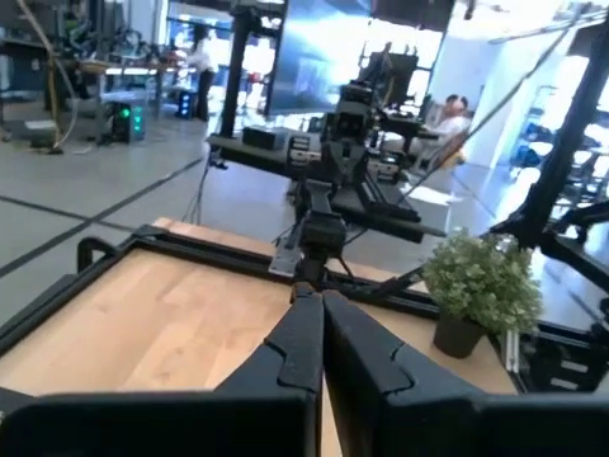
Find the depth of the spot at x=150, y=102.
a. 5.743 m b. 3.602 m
a
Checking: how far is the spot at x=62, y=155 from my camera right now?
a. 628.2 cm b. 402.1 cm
b
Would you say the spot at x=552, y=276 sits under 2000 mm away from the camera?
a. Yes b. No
b
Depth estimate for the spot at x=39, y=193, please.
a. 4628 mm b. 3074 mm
b
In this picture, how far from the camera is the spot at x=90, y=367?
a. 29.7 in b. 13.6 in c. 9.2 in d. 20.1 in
d
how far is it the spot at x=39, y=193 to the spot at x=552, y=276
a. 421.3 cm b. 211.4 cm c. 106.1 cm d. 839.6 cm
a
